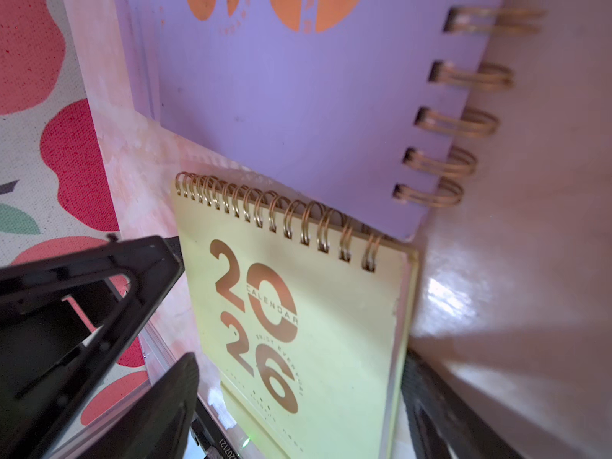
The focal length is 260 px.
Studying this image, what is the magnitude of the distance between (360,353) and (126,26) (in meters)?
0.209

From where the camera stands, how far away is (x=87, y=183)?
13.19 inches

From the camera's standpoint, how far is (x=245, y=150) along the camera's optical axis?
4.05 inches

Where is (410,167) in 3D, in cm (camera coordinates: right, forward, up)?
(2.6, 6.6, 1.5)

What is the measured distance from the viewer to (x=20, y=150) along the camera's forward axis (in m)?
0.273

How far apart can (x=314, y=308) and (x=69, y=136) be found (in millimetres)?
379

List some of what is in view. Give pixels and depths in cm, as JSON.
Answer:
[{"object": "calendar", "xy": [305, 317], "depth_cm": 10.8}]

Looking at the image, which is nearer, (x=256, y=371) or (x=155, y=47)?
(x=155, y=47)

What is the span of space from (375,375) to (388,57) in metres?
0.095

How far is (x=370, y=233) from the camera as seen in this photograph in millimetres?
82

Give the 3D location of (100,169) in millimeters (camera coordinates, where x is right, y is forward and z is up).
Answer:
(-285, 342, 78)

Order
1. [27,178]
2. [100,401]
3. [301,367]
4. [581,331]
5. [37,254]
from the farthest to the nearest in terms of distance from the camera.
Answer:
[100,401] > [37,254] > [27,178] > [301,367] > [581,331]

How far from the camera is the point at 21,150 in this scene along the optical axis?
27.4cm

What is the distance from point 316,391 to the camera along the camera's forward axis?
0.407ft

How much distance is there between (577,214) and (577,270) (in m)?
0.012

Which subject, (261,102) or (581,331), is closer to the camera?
(581,331)

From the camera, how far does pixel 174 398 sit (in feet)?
0.269

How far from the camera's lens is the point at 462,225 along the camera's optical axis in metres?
0.073
